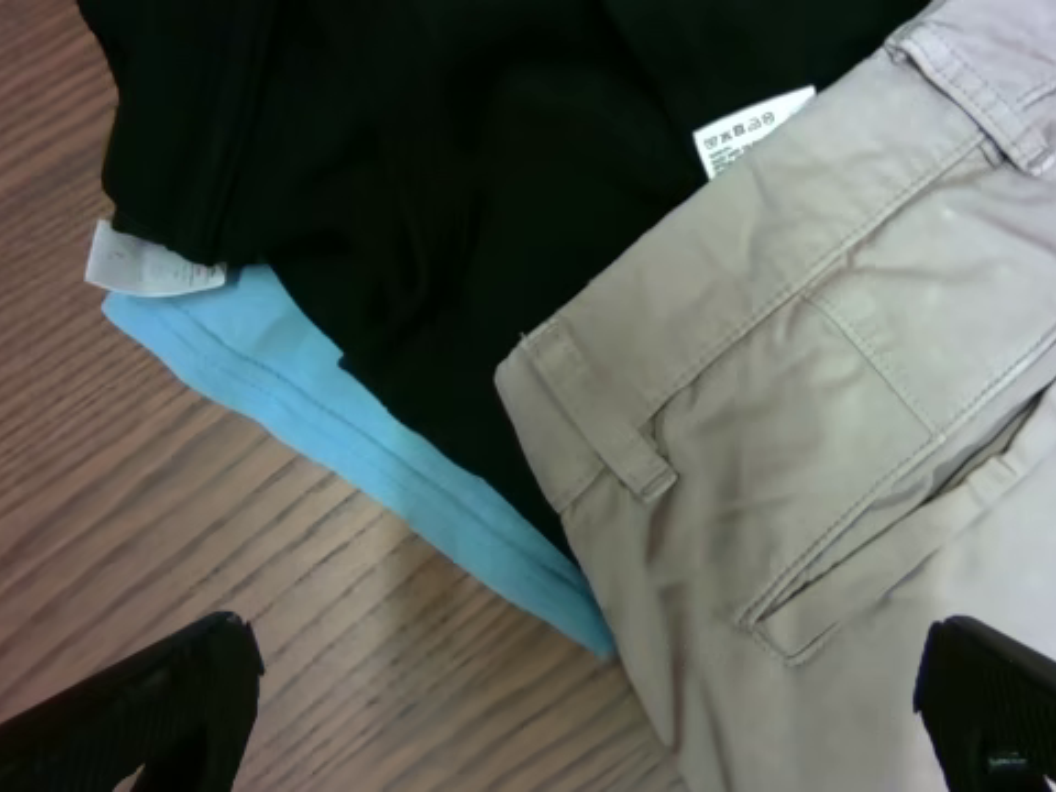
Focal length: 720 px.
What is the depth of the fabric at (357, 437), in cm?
21.5
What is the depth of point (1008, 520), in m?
0.196
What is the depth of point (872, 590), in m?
0.190
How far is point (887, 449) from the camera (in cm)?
18.9
